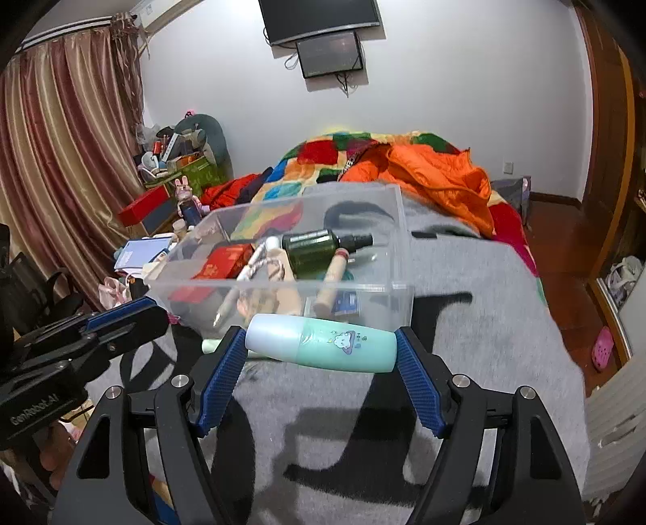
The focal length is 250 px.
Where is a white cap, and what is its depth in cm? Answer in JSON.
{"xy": [274, 337], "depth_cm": 11.0}
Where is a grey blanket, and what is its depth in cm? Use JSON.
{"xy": [485, 323], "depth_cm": 17.9}
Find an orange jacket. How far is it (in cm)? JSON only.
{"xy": [436, 174], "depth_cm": 45.4}
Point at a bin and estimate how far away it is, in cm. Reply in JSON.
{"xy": [400, 291], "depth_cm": 14.4}
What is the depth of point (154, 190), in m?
1.090
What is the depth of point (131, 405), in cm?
5.8
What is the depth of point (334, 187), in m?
0.465
